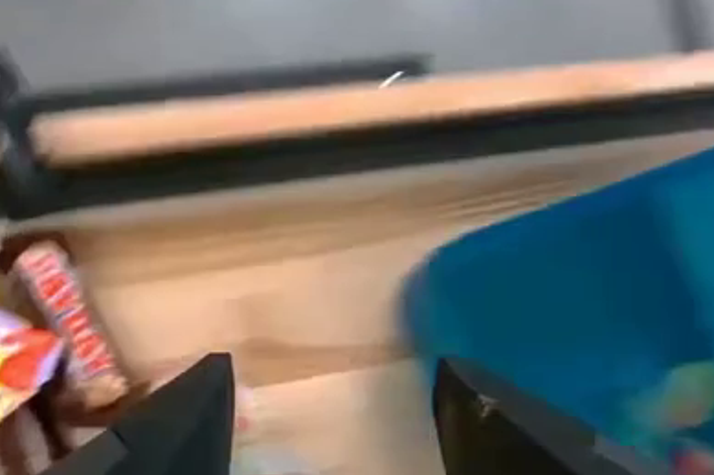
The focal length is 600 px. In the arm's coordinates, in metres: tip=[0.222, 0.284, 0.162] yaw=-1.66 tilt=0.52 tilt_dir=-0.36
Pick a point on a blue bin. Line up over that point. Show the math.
Blue bin: pixel (643, 288)
Going straight down, the gripper lands at: (254, 377)
Offset right in the picture ~ 0.211 m
Offset up in the picture ~ 0.046 m
Picture right, in the arm's axes = (cos(yaw), sin(yaw)) = (cos(-1.66), sin(-1.66)) = (-0.089, -0.996)
Picture up, in the arm's axes = (-sin(yaw), cos(yaw)) = (0.996, -0.089)
Move = offset right * picture right + offset up * picture up = 0.211 * (-0.089, -0.996) + 0.046 * (0.996, -0.089) = (0.027, -0.214) m
New position = tip + move = (0.222, 0.284) + (0.027, -0.214) = (0.249, 0.070) m
Length of the move = sqrt(0.027**2 + (-0.214)**2) = 0.216 m
Lined up before moving (within 0.02 m)? 0.216 >= 0.02, so no
